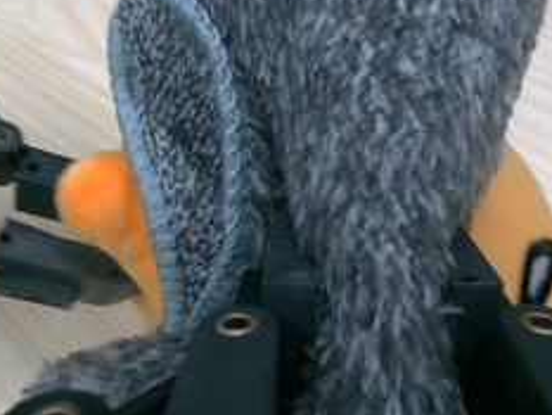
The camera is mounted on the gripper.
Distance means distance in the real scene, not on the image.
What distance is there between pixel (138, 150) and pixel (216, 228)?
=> 21 millimeters.
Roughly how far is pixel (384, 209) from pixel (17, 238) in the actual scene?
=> 103 millimeters.
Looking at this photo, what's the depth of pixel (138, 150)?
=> 96 millimeters.
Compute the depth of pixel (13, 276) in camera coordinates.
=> 136 millimeters.
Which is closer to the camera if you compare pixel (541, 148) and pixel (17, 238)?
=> Pixel (17, 238).
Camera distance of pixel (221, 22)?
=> 95 millimeters.
